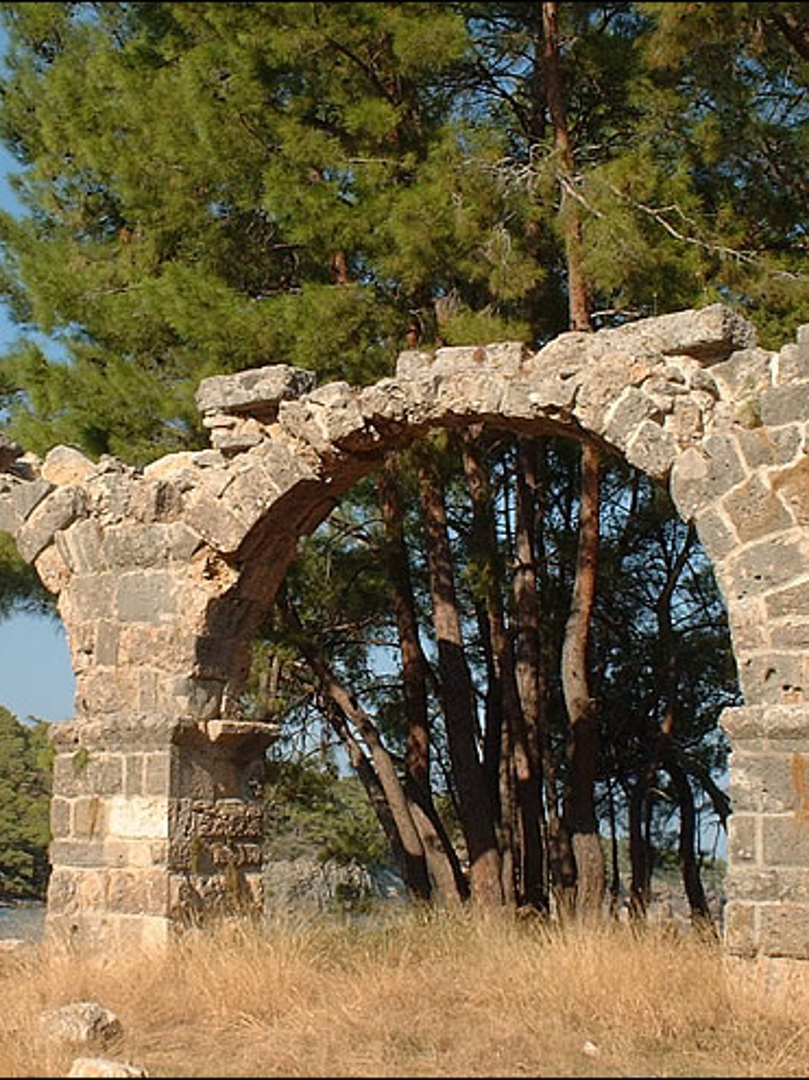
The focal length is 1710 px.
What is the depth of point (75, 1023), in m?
7.117
